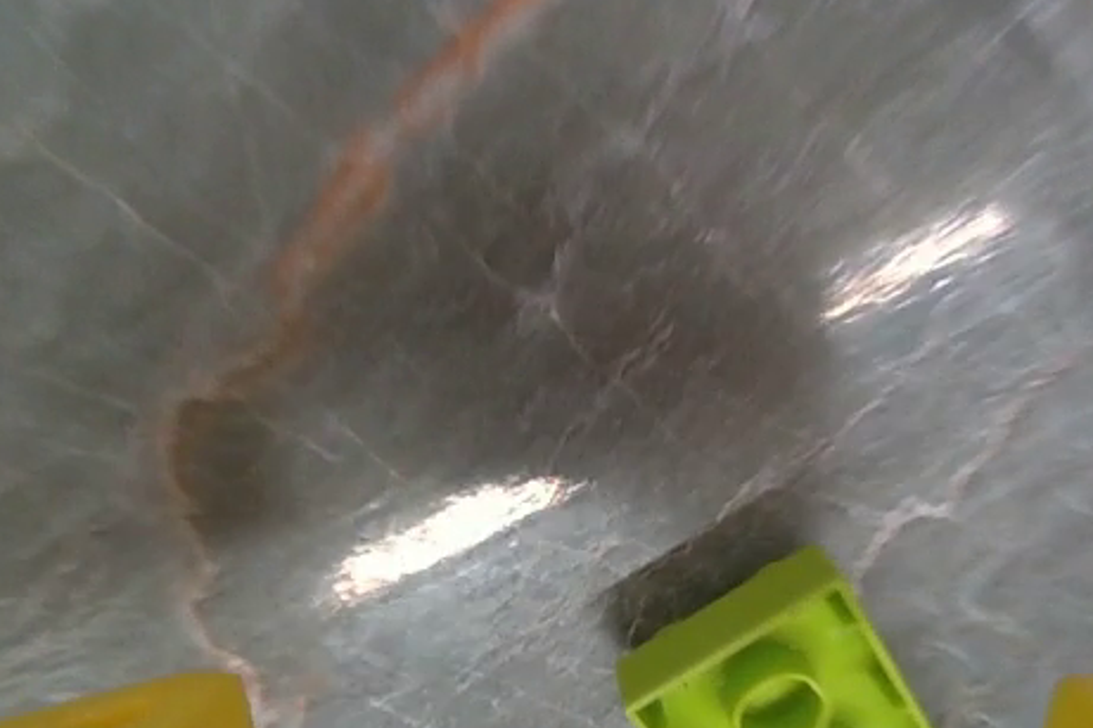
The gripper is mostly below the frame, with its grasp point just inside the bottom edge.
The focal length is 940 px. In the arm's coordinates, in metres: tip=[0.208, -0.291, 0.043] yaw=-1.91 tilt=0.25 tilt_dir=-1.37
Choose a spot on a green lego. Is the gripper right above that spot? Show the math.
Green lego: pixel (769, 700)
Going straight down, the gripper lands at: (595, 563)
Gap right in the picture ≈ 0.022 m
Gap up in the picture ≈ -0.019 m
Picture right, in the arm's axes = (cos(yaw), sin(yaw)) = (cos(-1.91), sin(-1.91)) = (-0.333, -0.943)
Picture up, in the arm's axes = (-sin(yaw), cos(yaw)) = (0.943, -0.333)
Move = gap right * picture right + gap up * picture up = 0.022 * (-0.333, -0.943) + (-0.019) * (0.943, -0.333) = (-0.025, -0.014) m
Target = tip + move = (0.208, -0.291) + (-0.025, -0.014) = (0.183, -0.305) m
Length of the move = sqrt((-0.025)^2 + (-0.014)^2) = 0.029 m
Lined up (within 0.02 m)? 0.029 >= 0.02, so no
